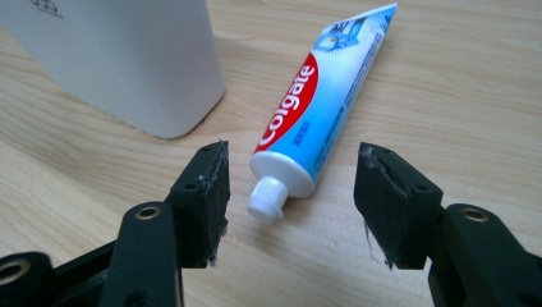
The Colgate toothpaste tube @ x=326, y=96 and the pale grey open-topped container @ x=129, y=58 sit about eleven centimetres from each other.
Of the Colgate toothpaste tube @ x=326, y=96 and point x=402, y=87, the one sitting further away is point x=402, y=87.
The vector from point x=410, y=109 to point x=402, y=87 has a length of two centimetres.
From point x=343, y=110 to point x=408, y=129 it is five centimetres.
